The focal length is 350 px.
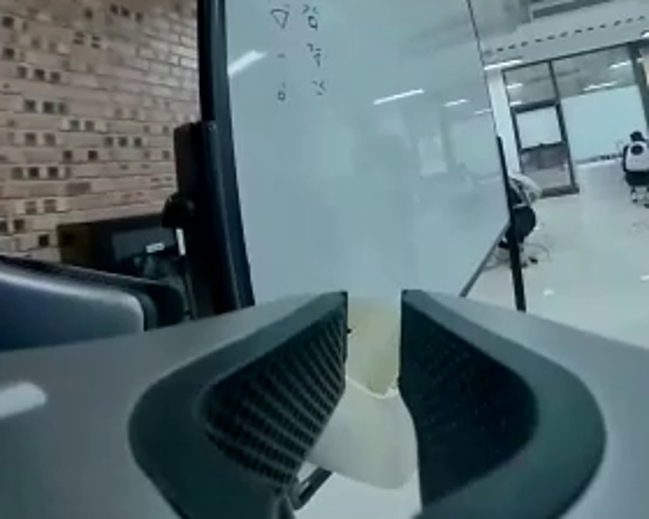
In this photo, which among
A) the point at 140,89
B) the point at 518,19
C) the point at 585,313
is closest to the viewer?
the point at 140,89

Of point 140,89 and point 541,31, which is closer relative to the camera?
point 140,89

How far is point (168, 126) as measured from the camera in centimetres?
132.6

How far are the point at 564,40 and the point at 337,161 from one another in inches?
172.90

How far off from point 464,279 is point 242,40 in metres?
0.583

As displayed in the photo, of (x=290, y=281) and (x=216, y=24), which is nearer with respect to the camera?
(x=216, y=24)

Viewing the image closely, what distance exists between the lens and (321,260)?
0.318m

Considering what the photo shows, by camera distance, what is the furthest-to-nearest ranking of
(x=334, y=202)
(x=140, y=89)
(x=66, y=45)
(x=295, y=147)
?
1. (x=140, y=89)
2. (x=66, y=45)
3. (x=334, y=202)
4. (x=295, y=147)

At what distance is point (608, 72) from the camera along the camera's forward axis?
2.798 meters

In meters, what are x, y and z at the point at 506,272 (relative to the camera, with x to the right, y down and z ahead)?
(1.372, 0.166, 2.550)

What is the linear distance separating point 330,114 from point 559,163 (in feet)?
14.220

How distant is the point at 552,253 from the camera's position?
2513 millimetres

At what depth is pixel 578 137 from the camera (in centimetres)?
328.1

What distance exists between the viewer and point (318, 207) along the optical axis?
1.031ft

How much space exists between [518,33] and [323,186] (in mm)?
4113

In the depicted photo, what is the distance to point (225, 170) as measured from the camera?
9.08 inches

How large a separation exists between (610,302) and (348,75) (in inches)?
83.05

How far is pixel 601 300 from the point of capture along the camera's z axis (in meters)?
1.738

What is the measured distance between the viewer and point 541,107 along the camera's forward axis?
337.2cm

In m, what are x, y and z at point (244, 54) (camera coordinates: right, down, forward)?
(-0.067, -0.150, 0.235)

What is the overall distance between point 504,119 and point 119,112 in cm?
398.8

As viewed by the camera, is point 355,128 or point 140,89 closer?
point 355,128

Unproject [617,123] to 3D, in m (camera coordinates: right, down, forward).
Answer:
(3.363, -1.303, 2.959)
